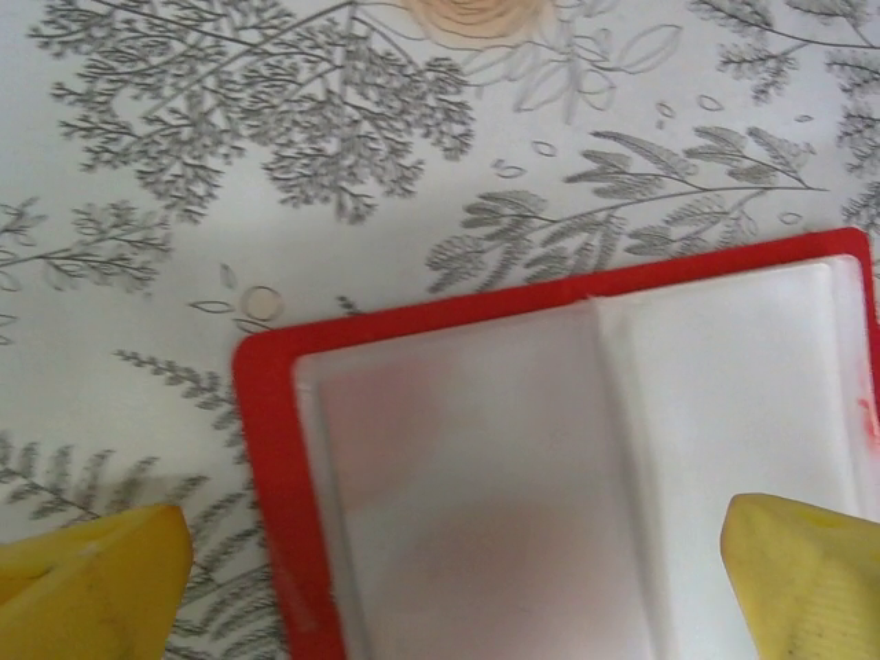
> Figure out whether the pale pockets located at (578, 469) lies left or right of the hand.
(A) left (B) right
(B) right
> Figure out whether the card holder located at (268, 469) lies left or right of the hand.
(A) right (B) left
(B) left
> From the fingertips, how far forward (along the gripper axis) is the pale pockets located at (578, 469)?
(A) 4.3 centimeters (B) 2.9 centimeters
(B) 2.9 centimeters
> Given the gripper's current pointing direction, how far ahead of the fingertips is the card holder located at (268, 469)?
1.4 centimeters
